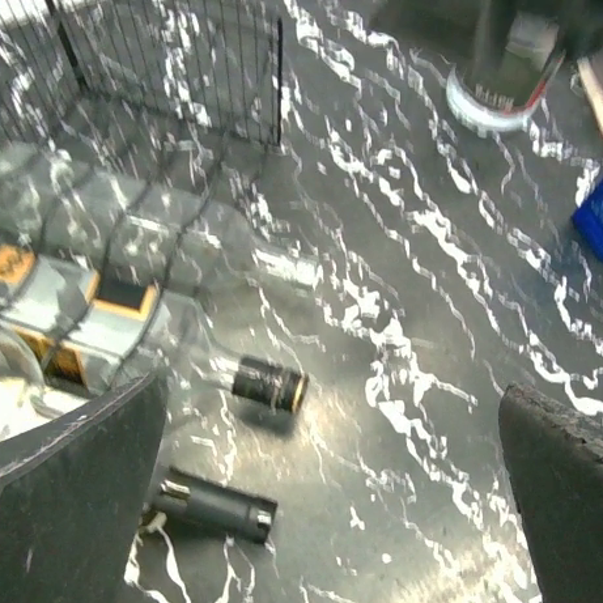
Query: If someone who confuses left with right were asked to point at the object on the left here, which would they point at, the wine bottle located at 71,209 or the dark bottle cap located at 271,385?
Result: the dark bottle cap
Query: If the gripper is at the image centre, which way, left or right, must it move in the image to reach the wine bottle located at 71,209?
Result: left
